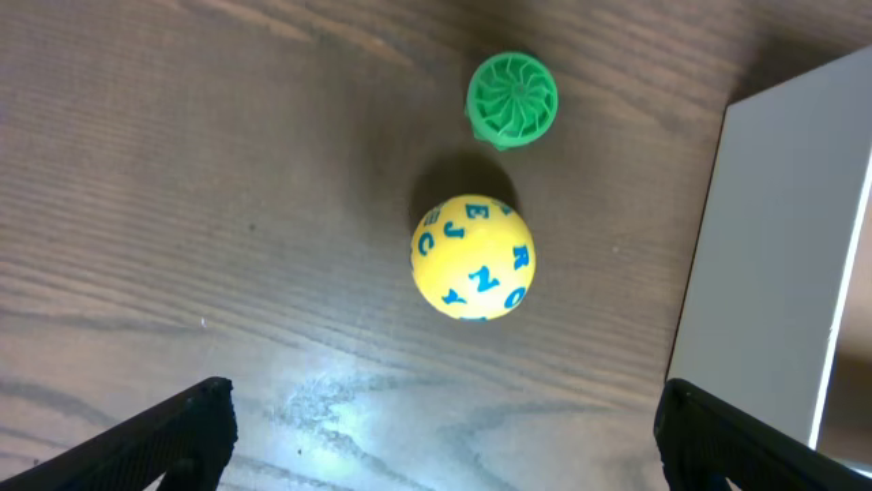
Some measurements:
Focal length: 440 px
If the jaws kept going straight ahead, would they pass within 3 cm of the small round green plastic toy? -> No.
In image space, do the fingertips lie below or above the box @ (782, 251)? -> Below.
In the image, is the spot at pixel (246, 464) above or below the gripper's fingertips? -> Below.
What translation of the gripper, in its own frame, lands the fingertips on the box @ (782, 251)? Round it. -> Right: 17 cm, down: 2 cm and forward: 12 cm.
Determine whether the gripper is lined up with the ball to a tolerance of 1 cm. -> No.
